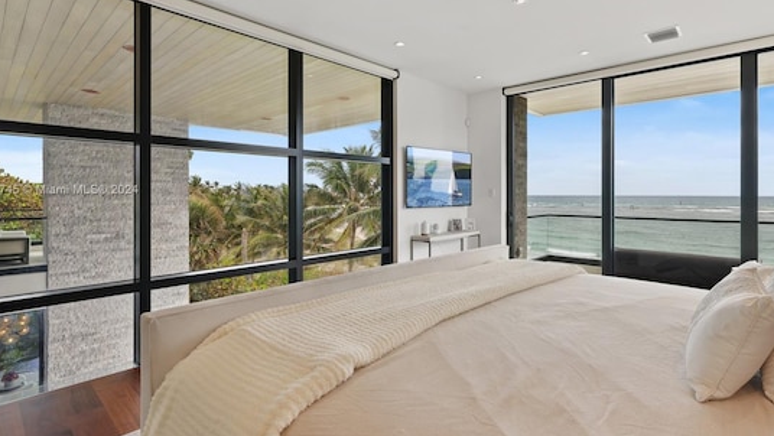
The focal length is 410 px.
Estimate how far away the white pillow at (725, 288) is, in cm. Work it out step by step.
Opposite edges: (691, 328), (769, 268)
True size ≈ 34.6 cm
Size in the image = √((769 - 691)² + (328 - 268)²) = 98 px
Depth = focal length × true size / size in the image = 410 × 34.6 / 98 = 144.8 cm
